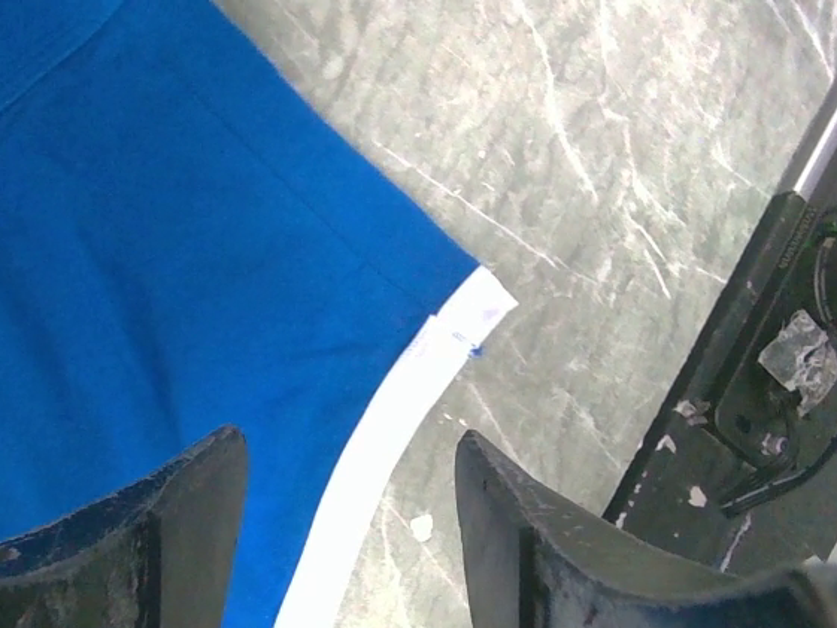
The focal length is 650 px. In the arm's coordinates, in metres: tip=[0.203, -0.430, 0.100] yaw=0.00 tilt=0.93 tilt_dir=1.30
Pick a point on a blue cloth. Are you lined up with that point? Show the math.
Blue cloth: at (88, 261)
Spot straight below the gripper: (283, 412)
Offset right in the image ≈ -0.061 m
Offset up in the image ≈ 0.048 m
Image right, in the arm's axes = (cos(yaw), sin(yaw)) = (cos(0.00), sin(0.00)) = (1.000, 0.000)
Image up, in the arm's axes = (-sin(yaw), cos(yaw)) = (0.000, 1.000)
Move = offset right × image right + offset up × image up = -0.061 × (1.000, 0.000) + 0.048 × (0.000, 1.000) = (-0.061, 0.048) m
Target = tip + move = (0.203, -0.430) + (-0.061, 0.048) = (0.142, -0.382) m
Distance to move = √((-0.061)² + 0.048²) = 0.078 m
Lined up (within 0.02 m)? 0.078 ≥ 0.02, so no
